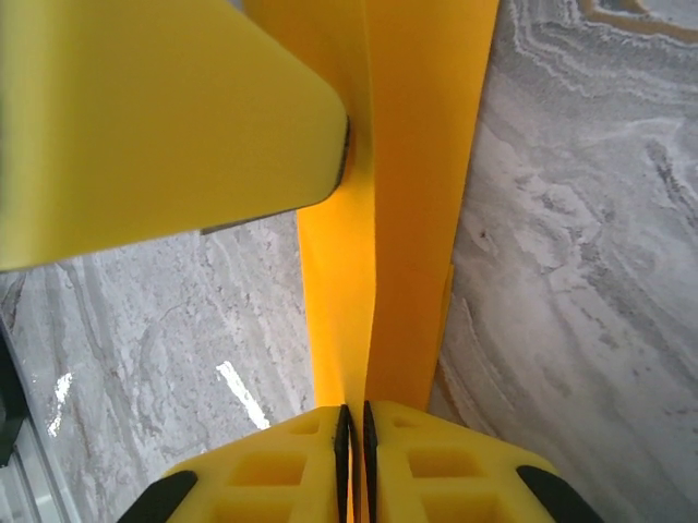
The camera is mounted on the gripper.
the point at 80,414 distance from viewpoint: 0.200 m
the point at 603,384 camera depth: 0.077 m
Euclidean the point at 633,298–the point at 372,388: 0.053 m
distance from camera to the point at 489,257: 0.090 m
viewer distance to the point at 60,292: 0.216 m
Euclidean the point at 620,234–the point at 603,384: 0.027 m
